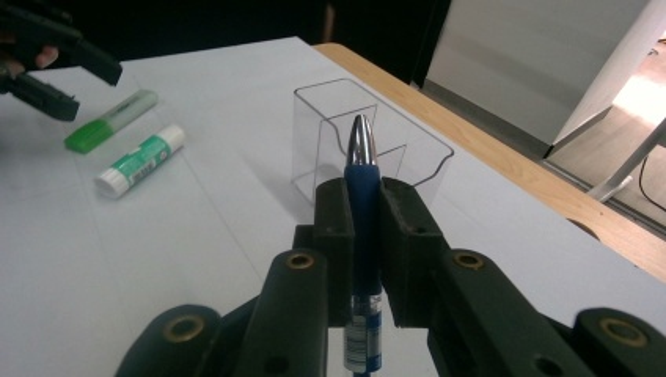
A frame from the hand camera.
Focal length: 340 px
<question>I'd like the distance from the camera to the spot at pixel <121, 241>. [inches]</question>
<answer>10.8 in</answer>
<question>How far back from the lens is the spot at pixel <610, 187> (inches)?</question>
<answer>56.0 in</answer>
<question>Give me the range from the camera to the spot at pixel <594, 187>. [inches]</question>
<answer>56.3 in</answer>
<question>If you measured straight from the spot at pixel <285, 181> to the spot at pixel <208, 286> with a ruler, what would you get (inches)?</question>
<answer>5.2 in</answer>
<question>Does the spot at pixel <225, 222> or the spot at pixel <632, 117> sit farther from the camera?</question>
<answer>The spot at pixel <632, 117></answer>
